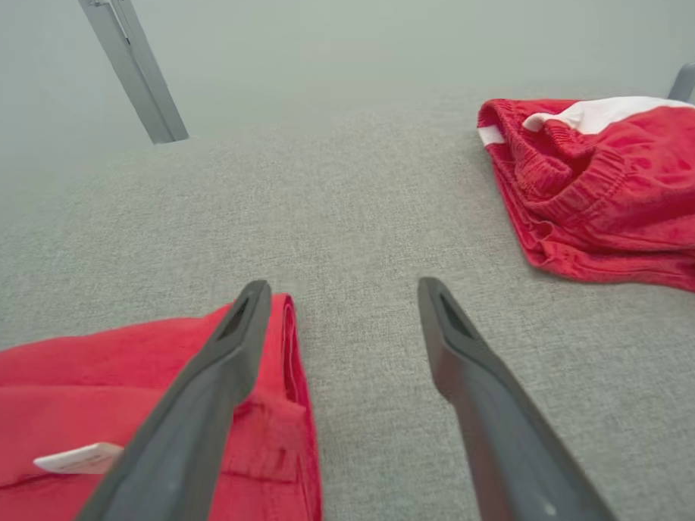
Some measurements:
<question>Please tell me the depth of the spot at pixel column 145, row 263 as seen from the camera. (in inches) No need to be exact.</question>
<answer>It's roughly 9 in from the lens.</answer>
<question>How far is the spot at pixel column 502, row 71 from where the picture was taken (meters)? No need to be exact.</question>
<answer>Depth: 0.65 m.</answer>
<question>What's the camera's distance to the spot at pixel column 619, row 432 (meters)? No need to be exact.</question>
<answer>0.15 m or so.</answer>
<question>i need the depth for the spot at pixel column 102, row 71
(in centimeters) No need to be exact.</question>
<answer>The camera is 59 cm from the spot at pixel column 102, row 71.</answer>
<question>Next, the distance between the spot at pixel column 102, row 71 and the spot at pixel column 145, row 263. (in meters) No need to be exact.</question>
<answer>About 0.55 m apart.</answer>
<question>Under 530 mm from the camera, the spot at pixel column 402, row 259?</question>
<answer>yes</answer>
